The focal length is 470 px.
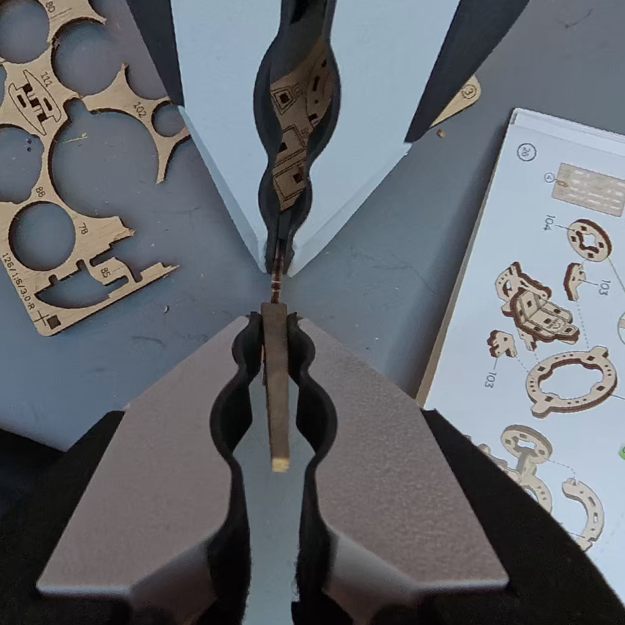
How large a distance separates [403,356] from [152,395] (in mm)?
104

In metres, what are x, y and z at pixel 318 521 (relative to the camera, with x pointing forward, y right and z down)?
(0.070, 0.001, 0.033)

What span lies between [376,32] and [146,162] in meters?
0.106

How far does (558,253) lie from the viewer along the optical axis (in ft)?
0.555

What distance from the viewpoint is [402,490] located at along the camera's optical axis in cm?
7.6

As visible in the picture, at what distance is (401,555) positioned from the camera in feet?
0.215

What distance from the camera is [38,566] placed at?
0.199ft

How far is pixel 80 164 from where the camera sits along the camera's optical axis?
18.4 centimetres

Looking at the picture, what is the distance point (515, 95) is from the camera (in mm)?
180

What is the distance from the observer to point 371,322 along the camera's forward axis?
0.580 feet

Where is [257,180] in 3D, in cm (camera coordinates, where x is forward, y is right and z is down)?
(13.8, -1.6, -3.6)

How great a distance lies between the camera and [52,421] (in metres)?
0.178

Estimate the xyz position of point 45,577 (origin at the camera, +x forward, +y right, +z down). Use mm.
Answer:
(59, -37, 37)

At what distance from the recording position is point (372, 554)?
0.065 metres
